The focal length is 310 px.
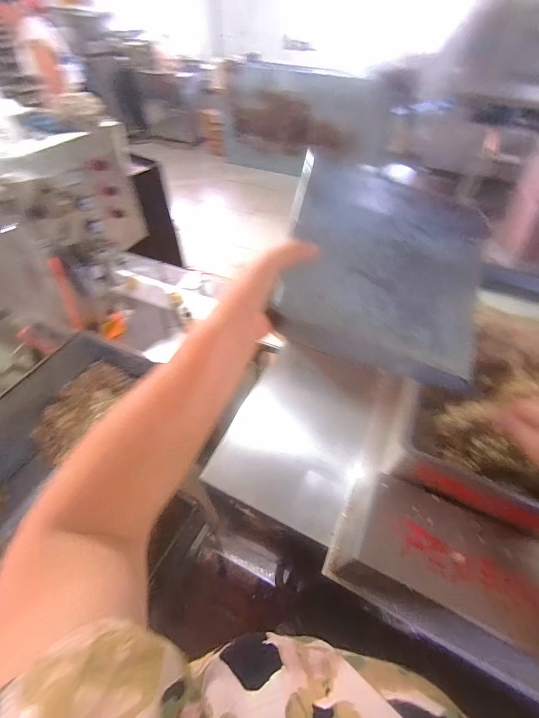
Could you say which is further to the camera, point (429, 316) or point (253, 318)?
point (429, 316)

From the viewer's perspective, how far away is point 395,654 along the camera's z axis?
901mm

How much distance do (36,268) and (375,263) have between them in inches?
42.37

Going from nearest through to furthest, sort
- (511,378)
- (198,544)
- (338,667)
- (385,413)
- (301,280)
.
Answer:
(338,667) → (301,280) → (511,378) → (385,413) → (198,544)

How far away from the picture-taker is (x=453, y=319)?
386 millimetres

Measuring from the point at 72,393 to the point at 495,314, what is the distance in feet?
3.493

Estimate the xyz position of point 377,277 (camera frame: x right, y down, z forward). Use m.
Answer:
(0.135, -0.103, 0.388)

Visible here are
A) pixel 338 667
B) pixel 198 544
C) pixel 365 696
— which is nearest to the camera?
pixel 365 696

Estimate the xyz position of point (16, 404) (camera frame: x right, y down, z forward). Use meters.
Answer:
(-0.726, 0.131, 0.888)

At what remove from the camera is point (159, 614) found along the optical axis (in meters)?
1.088

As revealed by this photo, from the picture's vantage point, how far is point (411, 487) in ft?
1.426

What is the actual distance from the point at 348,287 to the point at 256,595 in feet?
4.071

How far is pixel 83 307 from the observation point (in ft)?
3.471

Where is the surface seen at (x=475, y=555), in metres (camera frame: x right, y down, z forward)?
(0.258, 0.246, 0.387)

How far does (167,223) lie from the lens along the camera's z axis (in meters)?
2.110

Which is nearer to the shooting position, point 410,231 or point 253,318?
point 253,318

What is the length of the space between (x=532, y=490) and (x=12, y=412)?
1188 millimetres

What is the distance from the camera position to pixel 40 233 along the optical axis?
2.910 feet

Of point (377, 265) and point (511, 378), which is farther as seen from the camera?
point (511, 378)

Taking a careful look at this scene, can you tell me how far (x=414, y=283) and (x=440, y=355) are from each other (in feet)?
0.319

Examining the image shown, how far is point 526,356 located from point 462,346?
19.4 centimetres

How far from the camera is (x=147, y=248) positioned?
81.16 inches

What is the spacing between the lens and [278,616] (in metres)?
1.097
